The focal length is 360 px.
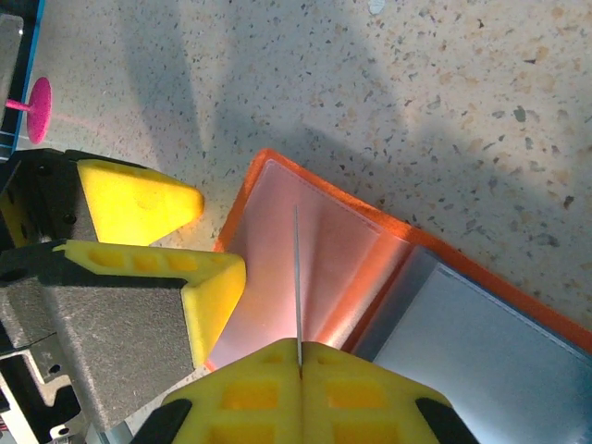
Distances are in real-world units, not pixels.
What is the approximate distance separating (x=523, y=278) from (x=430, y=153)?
0.05 m

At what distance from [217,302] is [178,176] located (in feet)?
0.40

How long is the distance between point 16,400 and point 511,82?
174 mm

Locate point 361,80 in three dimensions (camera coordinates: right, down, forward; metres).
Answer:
(0.026, -0.058, 0.145)

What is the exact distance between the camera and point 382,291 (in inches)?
4.76

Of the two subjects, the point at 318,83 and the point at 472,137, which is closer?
the point at 472,137

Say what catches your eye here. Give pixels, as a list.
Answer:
- credit card (297, 277)

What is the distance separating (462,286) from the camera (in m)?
0.11

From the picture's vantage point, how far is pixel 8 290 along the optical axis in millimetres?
90

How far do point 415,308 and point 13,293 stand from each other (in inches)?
4.41

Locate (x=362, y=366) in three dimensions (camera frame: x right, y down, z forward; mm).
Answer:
(13, 29, 75)

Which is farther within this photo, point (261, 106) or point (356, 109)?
point (261, 106)

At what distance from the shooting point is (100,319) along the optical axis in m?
0.10

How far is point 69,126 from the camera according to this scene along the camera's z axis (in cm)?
34.3

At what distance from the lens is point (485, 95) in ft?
0.38

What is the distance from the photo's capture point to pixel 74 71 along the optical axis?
344mm

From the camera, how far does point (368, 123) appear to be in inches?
5.57

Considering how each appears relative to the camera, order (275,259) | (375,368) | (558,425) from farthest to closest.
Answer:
(275,259) > (558,425) > (375,368)
